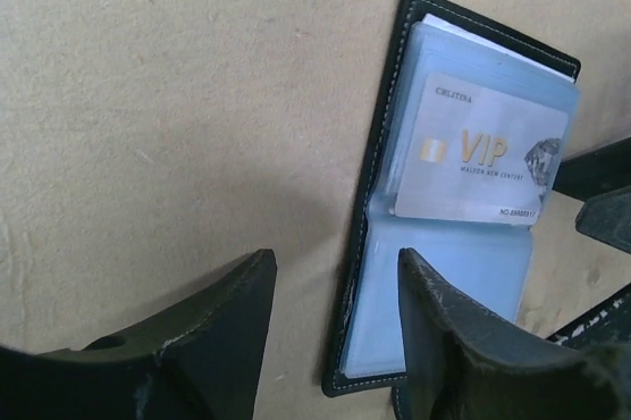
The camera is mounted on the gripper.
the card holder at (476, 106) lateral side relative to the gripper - right
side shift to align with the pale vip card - right by 5.8 cm
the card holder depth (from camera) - 17.1 cm
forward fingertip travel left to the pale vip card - 4.5 cm
